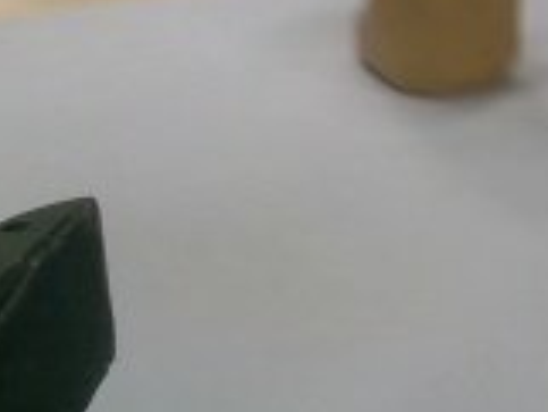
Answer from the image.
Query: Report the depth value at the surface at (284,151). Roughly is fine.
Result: I'd estimate 31 cm.
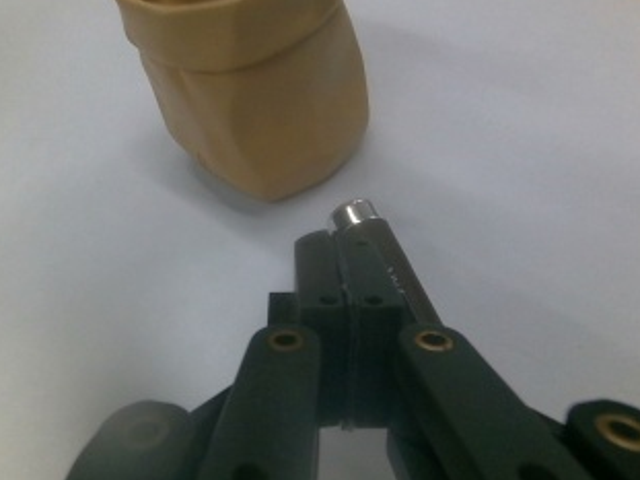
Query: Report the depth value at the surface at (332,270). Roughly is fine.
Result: I'd estimate 9 cm.
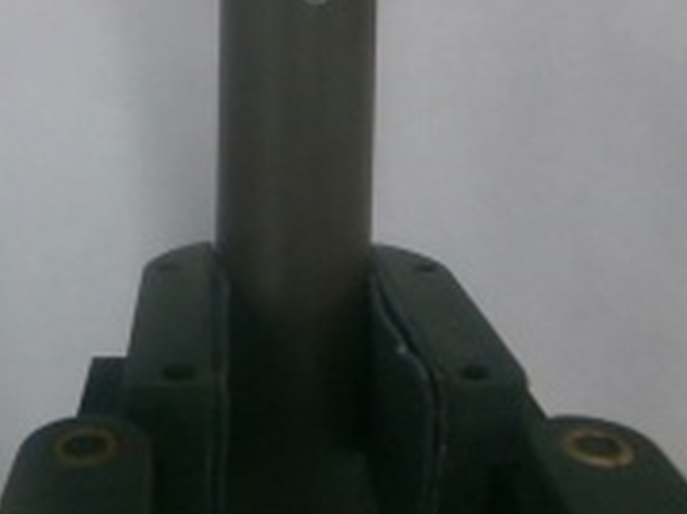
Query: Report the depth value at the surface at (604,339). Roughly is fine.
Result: I'd estimate 18 cm.
